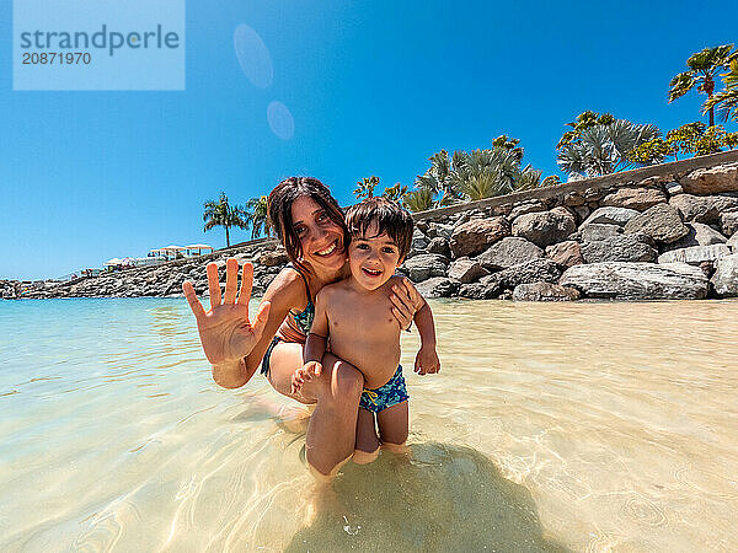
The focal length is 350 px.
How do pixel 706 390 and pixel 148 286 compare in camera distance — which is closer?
pixel 706 390

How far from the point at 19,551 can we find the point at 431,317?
1661 mm

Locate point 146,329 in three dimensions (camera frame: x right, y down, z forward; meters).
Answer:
(-4.00, 0.96, 6.23)

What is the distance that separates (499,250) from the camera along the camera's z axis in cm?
1024

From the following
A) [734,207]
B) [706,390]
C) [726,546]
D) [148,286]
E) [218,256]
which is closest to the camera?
[726,546]

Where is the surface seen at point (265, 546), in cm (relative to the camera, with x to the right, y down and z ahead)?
(-32, 82, 106)

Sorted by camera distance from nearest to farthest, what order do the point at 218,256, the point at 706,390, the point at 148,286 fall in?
the point at 706,390, the point at 148,286, the point at 218,256

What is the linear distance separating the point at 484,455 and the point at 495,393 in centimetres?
79

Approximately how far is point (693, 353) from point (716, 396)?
1219 millimetres

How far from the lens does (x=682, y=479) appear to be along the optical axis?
50.4 inches

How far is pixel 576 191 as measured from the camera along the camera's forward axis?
10.3 metres

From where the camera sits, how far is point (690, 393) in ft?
6.71

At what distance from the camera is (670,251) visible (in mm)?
8062

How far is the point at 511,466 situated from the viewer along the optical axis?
1.45m

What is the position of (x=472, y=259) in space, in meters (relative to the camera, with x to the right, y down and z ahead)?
(3.25, -0.52, 10.80)

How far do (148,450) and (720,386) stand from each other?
3.29 metres

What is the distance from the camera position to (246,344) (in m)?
1.36

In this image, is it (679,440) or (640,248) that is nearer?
(679,440)

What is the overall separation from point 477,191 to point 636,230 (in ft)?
20.1

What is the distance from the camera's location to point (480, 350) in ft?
11.4

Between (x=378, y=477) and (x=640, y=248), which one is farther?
(x=640, y=248)

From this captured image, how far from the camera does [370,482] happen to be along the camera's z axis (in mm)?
1340

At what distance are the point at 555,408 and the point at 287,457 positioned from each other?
150cm
